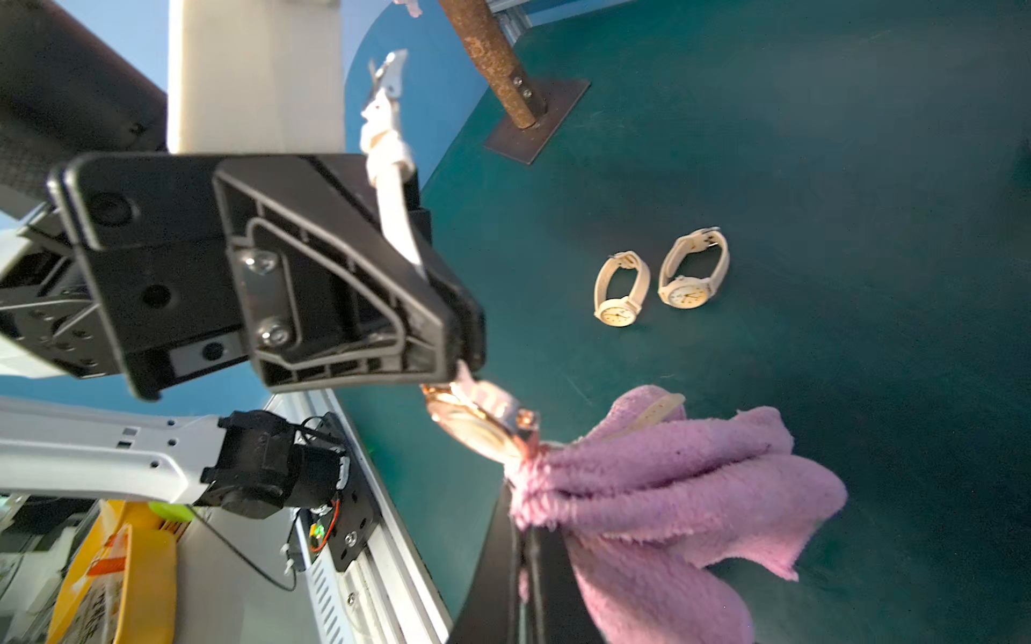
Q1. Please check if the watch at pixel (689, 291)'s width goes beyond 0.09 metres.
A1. No.

